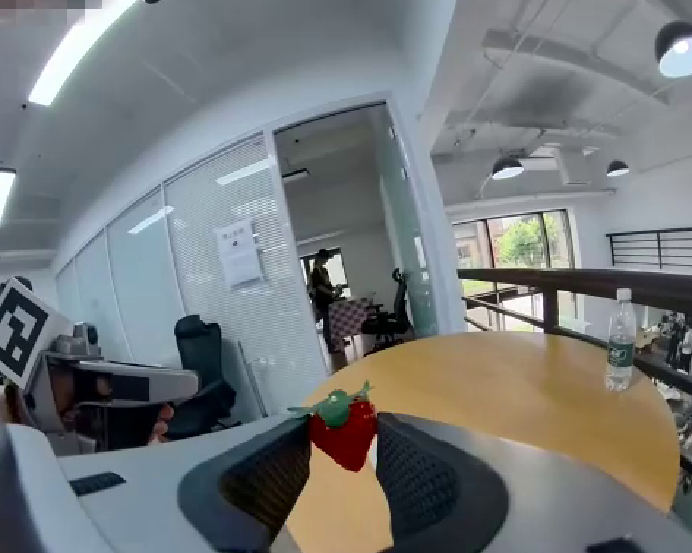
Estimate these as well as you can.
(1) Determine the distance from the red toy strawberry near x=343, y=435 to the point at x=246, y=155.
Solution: about 1.94 m
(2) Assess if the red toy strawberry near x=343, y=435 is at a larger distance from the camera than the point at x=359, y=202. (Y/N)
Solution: N
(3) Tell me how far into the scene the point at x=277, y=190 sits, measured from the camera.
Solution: about 1.53 m
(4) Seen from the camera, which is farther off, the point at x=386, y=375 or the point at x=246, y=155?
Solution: the point at x=246, y=155
